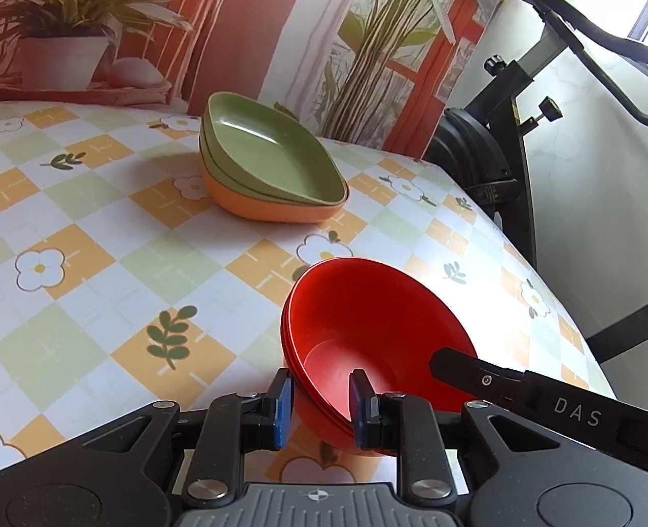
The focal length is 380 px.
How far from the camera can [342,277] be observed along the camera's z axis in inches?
8.32

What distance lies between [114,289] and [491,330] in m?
0.342

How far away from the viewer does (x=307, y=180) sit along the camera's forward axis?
39.8 cm

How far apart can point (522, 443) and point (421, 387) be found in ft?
0.450

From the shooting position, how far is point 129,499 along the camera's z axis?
5.0 cm

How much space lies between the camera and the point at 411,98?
2.297ft

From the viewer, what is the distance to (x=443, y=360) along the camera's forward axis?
189 millimetres

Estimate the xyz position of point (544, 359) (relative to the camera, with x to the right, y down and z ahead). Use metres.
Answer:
(0.247, 0.104, 0.362)

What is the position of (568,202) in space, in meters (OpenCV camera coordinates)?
(0.682, -0.182, 0.895)

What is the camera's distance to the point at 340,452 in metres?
0.208

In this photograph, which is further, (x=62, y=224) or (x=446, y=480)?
(x=62, y=224)

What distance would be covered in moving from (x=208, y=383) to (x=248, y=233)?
0.482ft

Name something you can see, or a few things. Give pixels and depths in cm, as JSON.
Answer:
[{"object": "table", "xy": [73, 258], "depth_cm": 22.7}, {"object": "black exercise bike", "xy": [503, 137], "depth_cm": 75.8}, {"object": "wall mural", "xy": [73, 21], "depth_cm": 35.8}, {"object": "red bowls", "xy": [366, 330], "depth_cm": 22.6}]

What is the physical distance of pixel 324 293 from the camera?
0.678ft

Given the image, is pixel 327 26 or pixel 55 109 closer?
pixel 55 109

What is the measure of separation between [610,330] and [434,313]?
2.104 ft

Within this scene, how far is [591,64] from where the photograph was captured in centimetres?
69.1
